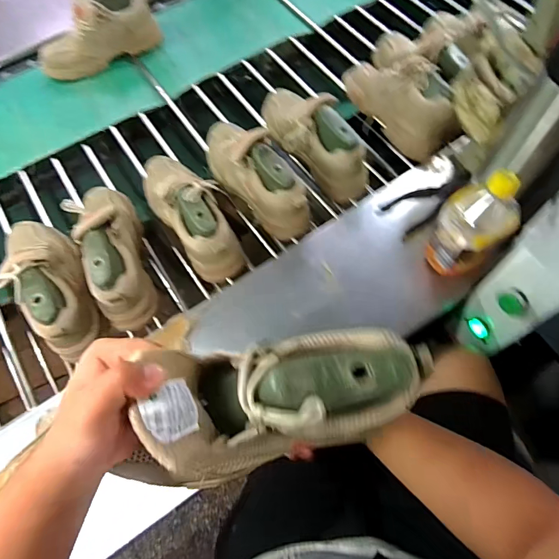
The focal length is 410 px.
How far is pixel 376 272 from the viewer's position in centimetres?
72.8

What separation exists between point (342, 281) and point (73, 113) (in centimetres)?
76.6

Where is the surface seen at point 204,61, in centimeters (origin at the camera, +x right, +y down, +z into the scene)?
(-19.0, -55.4, 104.0)

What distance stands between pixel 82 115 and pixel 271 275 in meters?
0.643

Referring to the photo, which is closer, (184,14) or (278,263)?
(278,263)

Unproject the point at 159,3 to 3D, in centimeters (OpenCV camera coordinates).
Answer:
(-33.7, -77.7, 115.3)

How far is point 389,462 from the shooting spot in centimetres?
48.3

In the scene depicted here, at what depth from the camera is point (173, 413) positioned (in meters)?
0.266

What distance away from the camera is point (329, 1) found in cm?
115.0

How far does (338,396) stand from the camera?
27.2 cm

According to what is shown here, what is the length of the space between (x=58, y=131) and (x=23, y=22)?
23.21 inches

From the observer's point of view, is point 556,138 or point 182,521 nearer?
point 556,138

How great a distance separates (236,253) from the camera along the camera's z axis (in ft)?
2.365

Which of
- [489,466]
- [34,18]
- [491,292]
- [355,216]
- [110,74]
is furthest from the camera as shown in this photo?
[34,18]

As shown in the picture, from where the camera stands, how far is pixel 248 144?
71.1 centimetres

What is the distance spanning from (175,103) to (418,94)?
1.808 ft

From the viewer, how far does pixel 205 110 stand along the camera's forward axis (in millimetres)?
975

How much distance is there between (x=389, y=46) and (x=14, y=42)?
1.130 metres

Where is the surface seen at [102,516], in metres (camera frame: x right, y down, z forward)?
(-0.620, 0.830, 1.433)

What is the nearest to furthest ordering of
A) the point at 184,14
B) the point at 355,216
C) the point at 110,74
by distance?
1. the point at 355,216
2. the point at 110,74
3. the point at 184,14

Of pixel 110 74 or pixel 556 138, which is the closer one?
pixel 556 138

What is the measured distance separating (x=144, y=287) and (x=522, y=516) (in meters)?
0.593

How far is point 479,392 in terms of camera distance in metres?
0.646
